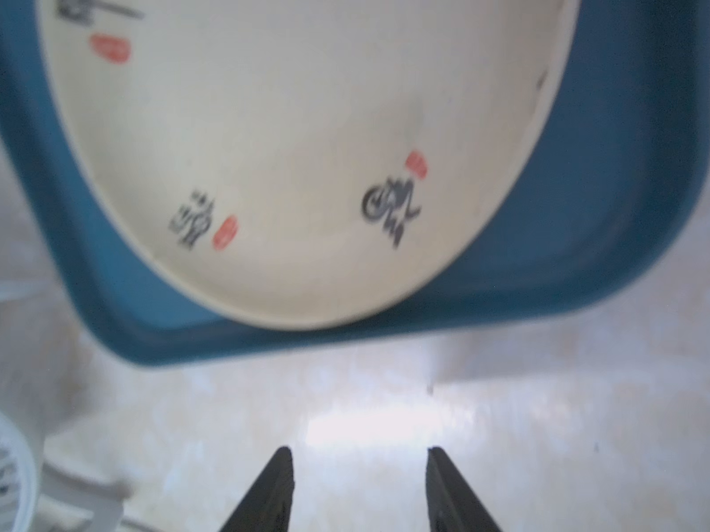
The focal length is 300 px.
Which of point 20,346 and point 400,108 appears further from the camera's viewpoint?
point 20,346

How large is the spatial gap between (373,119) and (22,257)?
19.4cm

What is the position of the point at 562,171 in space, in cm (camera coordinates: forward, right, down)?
(8.6, 6.0, -2.5)

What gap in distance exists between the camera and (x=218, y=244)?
4.47 inches

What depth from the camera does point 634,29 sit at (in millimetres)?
75

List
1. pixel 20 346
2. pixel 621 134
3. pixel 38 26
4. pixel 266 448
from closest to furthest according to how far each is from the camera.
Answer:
pixel 621 134
pixel 38 26
pixel 266 448
pixel 20 346

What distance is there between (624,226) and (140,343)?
19.6cm

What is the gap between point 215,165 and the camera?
0.113 m

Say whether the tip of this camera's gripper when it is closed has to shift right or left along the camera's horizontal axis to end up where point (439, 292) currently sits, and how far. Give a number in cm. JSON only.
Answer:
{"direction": "right", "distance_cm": 2.7}

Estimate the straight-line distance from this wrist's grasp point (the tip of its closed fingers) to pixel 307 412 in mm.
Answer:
47

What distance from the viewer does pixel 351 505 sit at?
137mm

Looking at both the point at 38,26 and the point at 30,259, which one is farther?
the point at 30,259

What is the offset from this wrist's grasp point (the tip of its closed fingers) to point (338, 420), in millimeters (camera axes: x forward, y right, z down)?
(35, -10, 9)

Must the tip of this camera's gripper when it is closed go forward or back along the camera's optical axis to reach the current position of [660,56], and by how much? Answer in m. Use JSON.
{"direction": "back", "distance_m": 0.019}

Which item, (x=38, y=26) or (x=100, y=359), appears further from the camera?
(x=100, y=359)

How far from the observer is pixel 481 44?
3.15 inches

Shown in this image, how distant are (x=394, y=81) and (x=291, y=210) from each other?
0.169 ft

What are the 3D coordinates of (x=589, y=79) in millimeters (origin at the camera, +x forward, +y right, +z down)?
(80, 63, -47)

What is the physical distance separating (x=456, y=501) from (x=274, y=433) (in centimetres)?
9.9

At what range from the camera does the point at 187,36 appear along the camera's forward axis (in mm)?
106

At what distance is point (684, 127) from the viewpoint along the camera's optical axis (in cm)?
7.2

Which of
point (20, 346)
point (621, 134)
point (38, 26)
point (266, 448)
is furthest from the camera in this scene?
point (20, 346)

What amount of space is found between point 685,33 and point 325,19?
0.299 ft

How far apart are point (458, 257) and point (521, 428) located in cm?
6.5

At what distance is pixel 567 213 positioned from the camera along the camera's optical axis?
0.288 feet

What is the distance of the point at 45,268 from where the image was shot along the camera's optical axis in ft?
0.512

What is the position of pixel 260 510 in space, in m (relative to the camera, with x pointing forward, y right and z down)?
(0.066, -0.021, 0.052)
